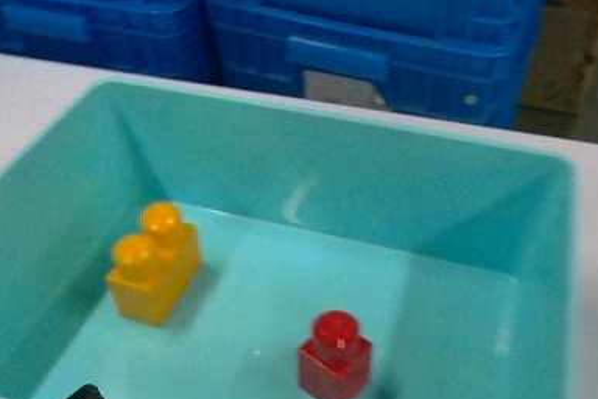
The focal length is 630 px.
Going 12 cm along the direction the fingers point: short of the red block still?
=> yes
